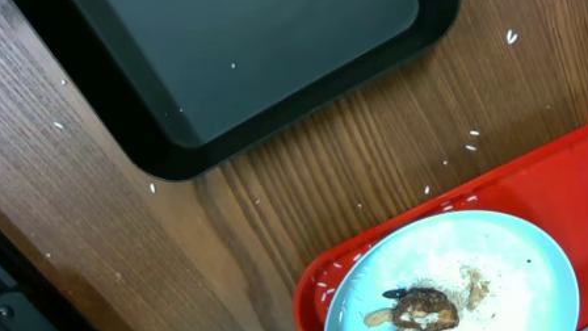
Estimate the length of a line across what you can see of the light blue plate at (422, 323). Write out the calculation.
Actual span ≈ 18.2 cm
Edge pixels: (327, 323), (576, 323)
Span in pixels = 576 - 327 = 249 px
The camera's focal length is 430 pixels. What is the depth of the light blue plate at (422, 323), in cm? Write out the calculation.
Distance = focal length * actual span / span in pixels = 430 * 18.2 / 249 = 31.4 cm
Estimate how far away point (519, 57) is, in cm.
26.4
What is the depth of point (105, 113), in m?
0.212
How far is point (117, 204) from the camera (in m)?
0.264
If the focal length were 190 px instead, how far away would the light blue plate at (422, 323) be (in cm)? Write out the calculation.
Distance = focal length * actual span / span in pixels = 190 * 18.2 / 249 = 13.9 cm
